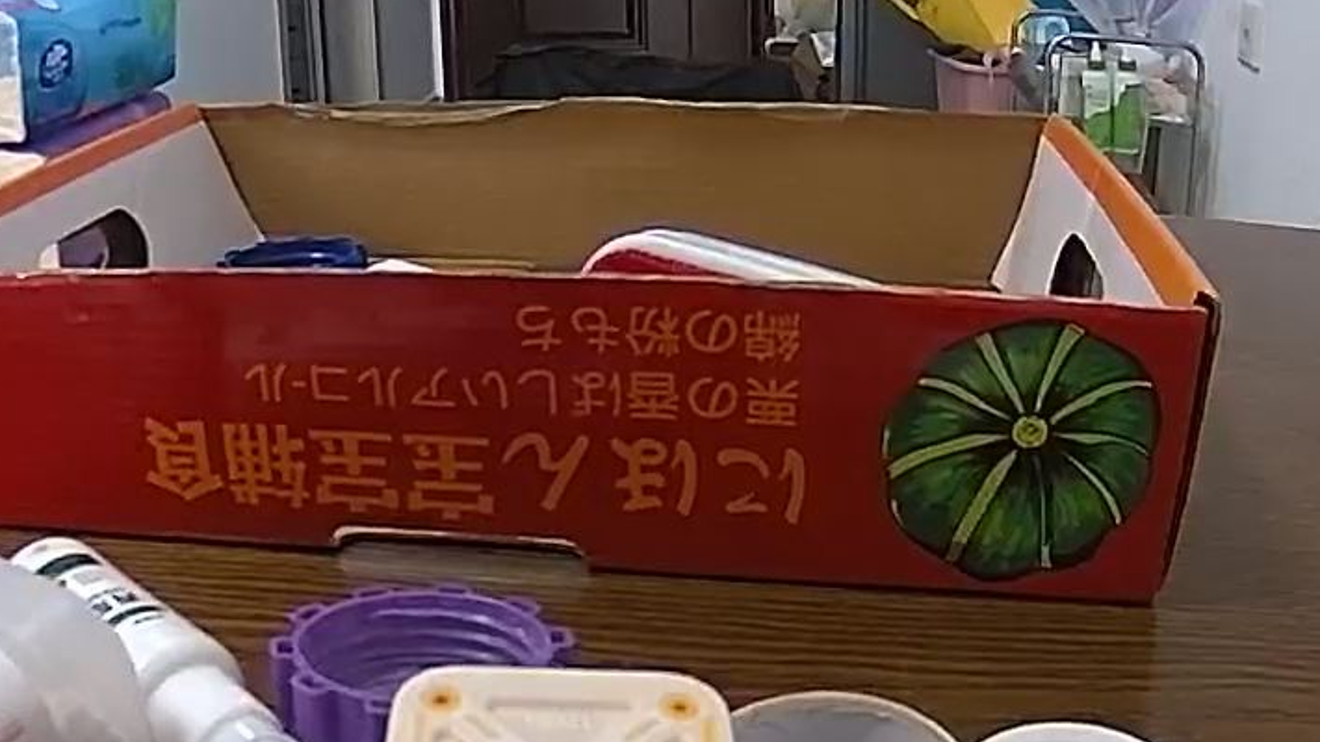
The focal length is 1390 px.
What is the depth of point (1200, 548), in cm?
31.7
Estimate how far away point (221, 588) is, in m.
0.312
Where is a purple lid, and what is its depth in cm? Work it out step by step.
Location: (340, 659)
Edges: (284, 721), (499, 596)
Span in pixels = sqrt((499 - 284)**2 + (721 - 596)**2) = 249 px
Actual span ~ 4.4 cm
Depth = focal length * actual span / span in pixels = 1390 * 4.4 / 249 = 24.6 cm
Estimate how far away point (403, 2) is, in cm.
439.2
